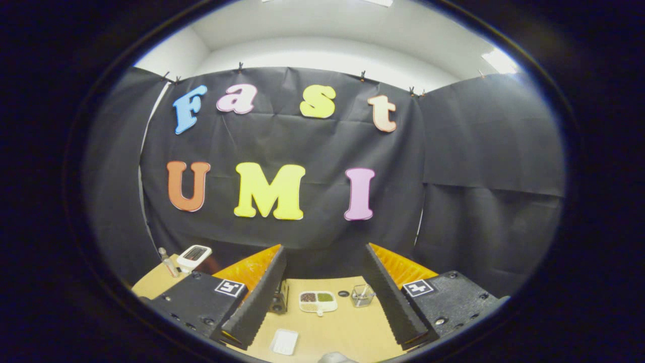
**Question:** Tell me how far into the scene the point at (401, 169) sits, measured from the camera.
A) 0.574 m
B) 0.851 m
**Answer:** B

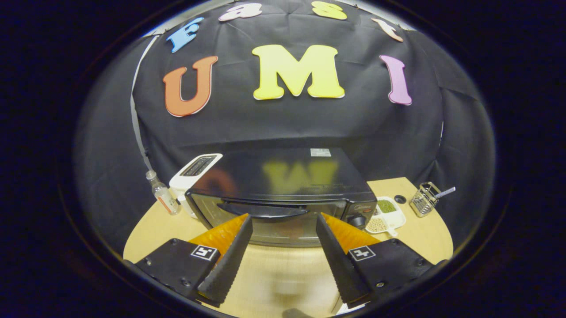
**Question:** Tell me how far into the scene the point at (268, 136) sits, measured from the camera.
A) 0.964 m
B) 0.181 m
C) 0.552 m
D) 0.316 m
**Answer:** C

